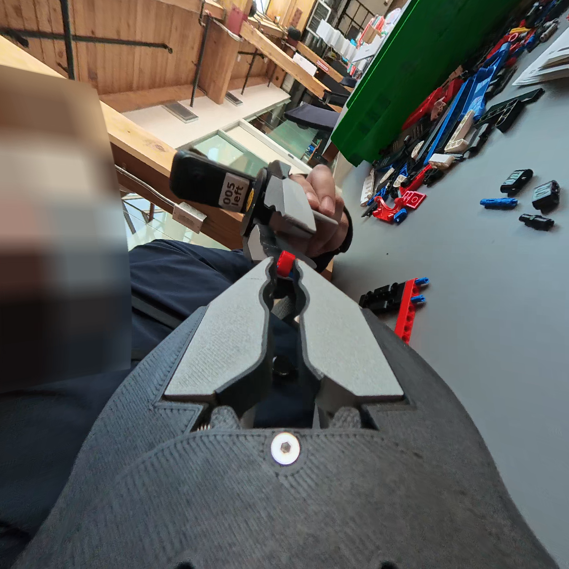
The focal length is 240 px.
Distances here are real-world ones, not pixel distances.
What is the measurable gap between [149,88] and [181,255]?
4.90 metres

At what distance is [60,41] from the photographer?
7.875 ft

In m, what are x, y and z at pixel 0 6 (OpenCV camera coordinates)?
(-2.282, -2.235, 1.918)

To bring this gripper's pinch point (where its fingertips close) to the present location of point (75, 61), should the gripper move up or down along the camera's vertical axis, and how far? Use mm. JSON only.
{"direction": "up", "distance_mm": 2419}

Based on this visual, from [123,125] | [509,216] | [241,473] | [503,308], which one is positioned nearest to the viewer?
[241,473]

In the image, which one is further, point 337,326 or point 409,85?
point 409,85

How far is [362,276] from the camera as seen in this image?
0.28 m

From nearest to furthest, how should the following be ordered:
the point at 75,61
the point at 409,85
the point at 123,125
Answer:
the point at 409,85 → the point at 123,125 → the point at 75,61

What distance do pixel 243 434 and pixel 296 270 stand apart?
82mm

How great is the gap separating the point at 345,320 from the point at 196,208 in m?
0.98

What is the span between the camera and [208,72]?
4.52 meters

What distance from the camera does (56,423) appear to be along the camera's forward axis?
224 millimetres

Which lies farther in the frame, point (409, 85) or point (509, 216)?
point (409, 85)

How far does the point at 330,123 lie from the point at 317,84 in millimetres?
4213

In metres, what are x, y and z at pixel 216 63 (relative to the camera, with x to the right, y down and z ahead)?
(-1.263, -4.085, 4.415)

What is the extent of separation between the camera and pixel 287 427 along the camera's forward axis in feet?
0.88

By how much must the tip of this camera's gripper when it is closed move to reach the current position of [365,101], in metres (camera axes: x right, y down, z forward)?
(0.131, -0.282, 0.233)

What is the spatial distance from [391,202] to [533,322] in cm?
24.2

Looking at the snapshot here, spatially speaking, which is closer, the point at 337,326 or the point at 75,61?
the point at 337,326

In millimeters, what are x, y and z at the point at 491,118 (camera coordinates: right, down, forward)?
(180, -144, 207)

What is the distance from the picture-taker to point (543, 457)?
0.09m

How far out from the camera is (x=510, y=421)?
0.327 ft

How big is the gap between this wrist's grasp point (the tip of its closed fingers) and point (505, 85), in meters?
0.28

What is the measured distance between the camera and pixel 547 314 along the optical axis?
107mm

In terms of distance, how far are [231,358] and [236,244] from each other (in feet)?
3.23

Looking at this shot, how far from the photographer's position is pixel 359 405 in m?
0.06

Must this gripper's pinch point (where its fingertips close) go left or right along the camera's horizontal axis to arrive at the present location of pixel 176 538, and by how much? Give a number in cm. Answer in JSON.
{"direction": "left", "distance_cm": 1.7}
